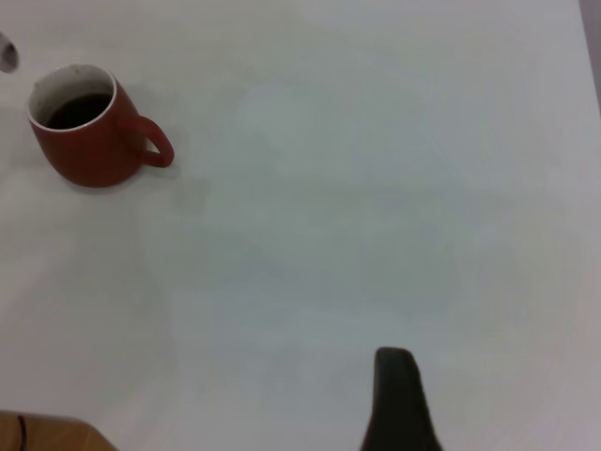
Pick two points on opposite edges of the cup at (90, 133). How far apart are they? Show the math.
Physical size ≈ 9.9 cm
Edges: (54, 167), (129, 99)
Apparent size = √((129 - 54)² + (167 - 99)²) = 101 px
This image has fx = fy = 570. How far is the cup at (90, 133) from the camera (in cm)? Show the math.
Distance from the camera = focal length × physical size / apparent size = 570 × 9.9 / 101 = 55.9 cm
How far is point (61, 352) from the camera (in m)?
0.500
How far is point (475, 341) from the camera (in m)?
0.499
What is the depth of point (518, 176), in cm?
57.7
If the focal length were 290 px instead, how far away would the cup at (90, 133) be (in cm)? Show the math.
Distance from the camera = focal length × physical size / apparent size = 290 × 9.9 / 101 = 28.4 cm
